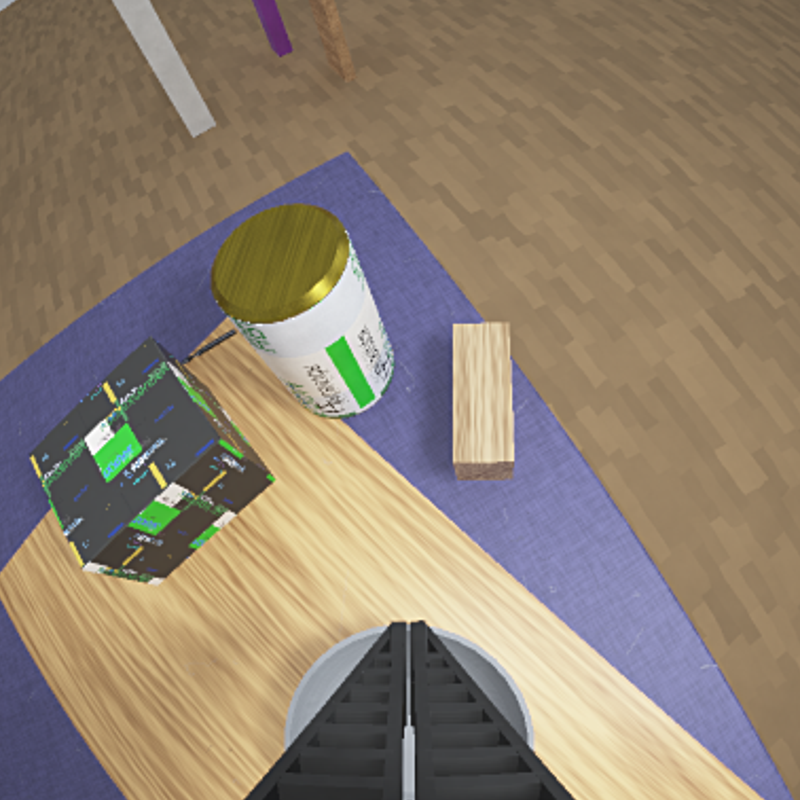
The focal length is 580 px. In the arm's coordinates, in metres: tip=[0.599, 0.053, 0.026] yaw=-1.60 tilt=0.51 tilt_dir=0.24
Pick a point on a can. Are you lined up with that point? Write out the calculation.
Can: at (305, 307)
Spot straight below the gripper: (440, 637)
Gap right in the picture ≈ -0.044 m
Gap up in the picture ≈ 0.131 m
Picture right, in the arm's axes = (cos(yaw), sin(yaw)) = (cos(-1.60), sin(-1.60)) = (-0.029, -1.000)
Picture up, in the arm's axes = (-sin(yaw), cos(yaw)) = (1.000, -0.029)
Move = gap right × picture right + gap up × picture up = -0.044 × (-0.029, -1.000) + 0.131 × (1.000, -0.029) = (0.132, 0.040) m
Goal = tip + move = (0.599, 0.053) + (0.132, 0.040) = (0.731, 0.093) m
Distance to move = √(0.132² + 0.040²) = 0.138 m
Lined up (within 0.02 m)? 0.138 ≥ 0.02, so no
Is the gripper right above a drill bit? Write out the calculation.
Drill bit: at (210, 346)
Spot straight below the gripper: (440, 637)
Gap right in the picture ≈ -0.152 m
Gap up in the picture ≈ 0.186 m
Picture right, in the arm's axes = (cos(yaw), sin(yaw)) = (cos(-1.60), sin(-1.60)) = (-0.029, -1.000)
Picture up, in the arm's axes = (-sin(yaw), cos(yaw)) = (1.000, -0.029)
Move = gap right × picture right + gap up × picture up = -0.152 × (-0.029, -1.000) + 0.186 × (1.000, -0.029) = (0.190, 0.147) m
Goal = tip + move = (0.599, 0.053) + (0.190, 0.147) = (0.789, 0.200) m
Distance to move = √(0.190² + 0.147²) = 0.240 m
Lined up (within 0.02 m)? 0.240 ≥ 0.02, so no
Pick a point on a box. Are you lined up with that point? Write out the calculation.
Box: at (147, 468)
Spot straight below the gripper: (440, 637)
Gap right in the picture ≈ -0.139 m
Gap up in the picture ≈ 0.078 m
Picture right, in the arm's axes = (cos(yaw), sin(yaw)) = (cos(-1.60), sin(-1.60)) = (-0.029, -1.000)
Picture up, in the arm's axes = (-sin(yaw), cos(yaw)) = (1.000, -0.029)
Move = gap right × picture right + gap up × picture up = -0.139 × (-0.029, -1.000) + 0.078 × (1.000, -0.029) = (0.082, 0.137) m
Goal = tip + move = (0.599, 0.053) + (0.082, 0.137) = (0.681, 0.190) m
Distance to move = √(0.082² + 0.137²) = 0.160 m
Lined up (within 0.02 m)? 0.160 ≥ 0.02, so no
